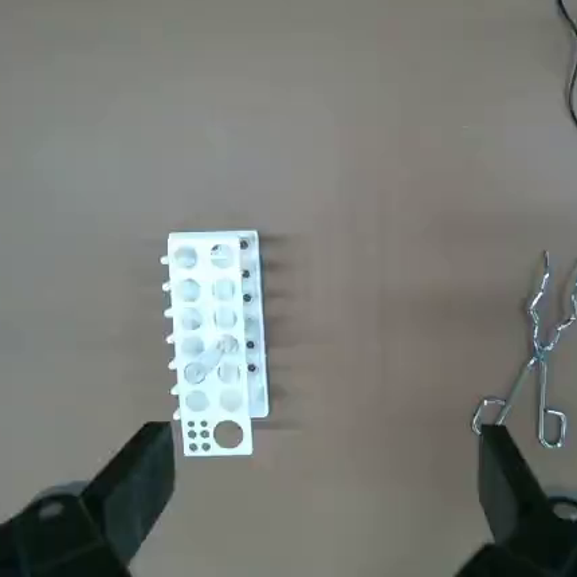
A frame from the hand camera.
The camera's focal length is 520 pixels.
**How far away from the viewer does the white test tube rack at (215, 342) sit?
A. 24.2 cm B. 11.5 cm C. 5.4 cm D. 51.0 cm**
D

